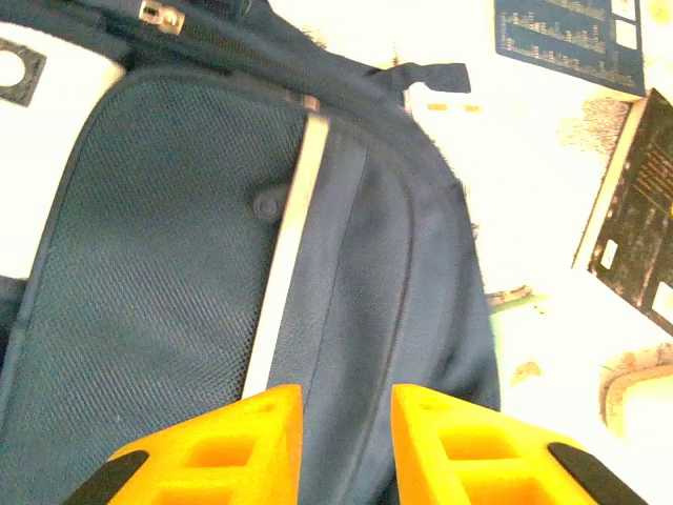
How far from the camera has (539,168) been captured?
0.362m

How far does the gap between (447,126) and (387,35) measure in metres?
0.085

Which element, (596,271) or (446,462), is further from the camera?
(596,271)

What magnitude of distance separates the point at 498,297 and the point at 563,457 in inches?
11.54

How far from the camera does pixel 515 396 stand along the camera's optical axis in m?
0.335

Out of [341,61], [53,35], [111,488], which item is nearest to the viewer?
[111,488]

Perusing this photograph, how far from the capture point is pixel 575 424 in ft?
1.166

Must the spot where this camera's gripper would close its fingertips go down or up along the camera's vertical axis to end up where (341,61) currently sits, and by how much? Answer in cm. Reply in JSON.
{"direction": "up", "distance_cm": 17.5}

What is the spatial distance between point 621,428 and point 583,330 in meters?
0.086

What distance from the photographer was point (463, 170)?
0.324 metres

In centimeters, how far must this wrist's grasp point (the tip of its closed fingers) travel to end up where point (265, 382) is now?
12.0

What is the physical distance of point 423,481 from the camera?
0.063 meters

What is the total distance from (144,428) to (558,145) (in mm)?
389

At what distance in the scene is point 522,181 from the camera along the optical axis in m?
0.355

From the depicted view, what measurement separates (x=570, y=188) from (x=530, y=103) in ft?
0.282

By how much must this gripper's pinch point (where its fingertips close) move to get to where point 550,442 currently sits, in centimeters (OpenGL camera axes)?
(3.2, 0.4, 2.8)

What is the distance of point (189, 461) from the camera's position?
6.6 cm

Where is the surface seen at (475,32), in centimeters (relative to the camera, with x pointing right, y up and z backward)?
(11.6, 18.9, -34.7)

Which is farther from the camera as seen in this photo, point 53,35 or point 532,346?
point 532,346

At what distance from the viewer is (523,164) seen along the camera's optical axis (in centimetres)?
35.7

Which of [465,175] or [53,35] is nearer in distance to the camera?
[53,35]

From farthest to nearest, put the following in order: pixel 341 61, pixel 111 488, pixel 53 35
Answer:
pixel 341 61, pixel 53 35, pixel 111 488

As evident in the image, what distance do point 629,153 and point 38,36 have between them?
1.499 feet

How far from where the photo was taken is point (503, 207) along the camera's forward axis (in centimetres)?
34.5

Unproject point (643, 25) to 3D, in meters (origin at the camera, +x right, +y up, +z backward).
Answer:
(0.315, 0.237, -0.423)

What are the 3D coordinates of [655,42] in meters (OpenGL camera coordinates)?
(0.332, 0.222, -0.428)

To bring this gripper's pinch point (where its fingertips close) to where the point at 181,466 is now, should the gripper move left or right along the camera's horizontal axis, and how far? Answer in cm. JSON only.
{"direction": "left", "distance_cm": 2.6}
